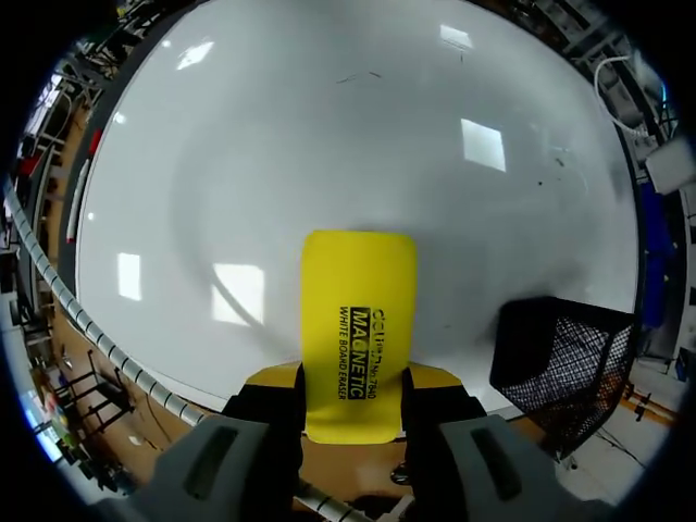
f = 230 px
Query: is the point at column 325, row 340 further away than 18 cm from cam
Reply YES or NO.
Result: NO
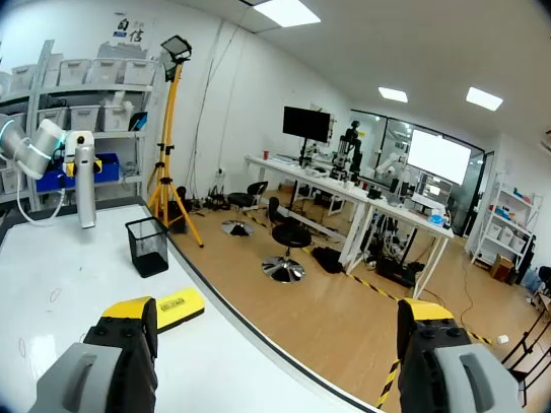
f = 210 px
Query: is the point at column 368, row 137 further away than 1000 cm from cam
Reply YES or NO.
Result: NO
